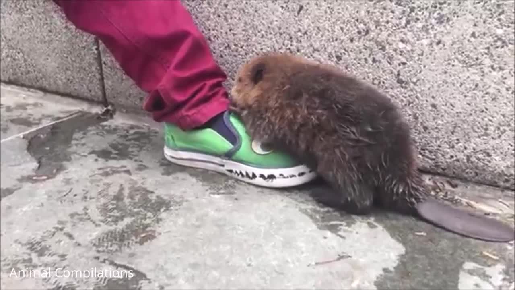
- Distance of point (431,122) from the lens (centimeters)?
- 106.4 centimeters
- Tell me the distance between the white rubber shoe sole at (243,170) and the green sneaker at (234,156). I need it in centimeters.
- 2.0 centimeters
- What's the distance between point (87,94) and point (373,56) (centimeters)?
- 46.5 centimeters
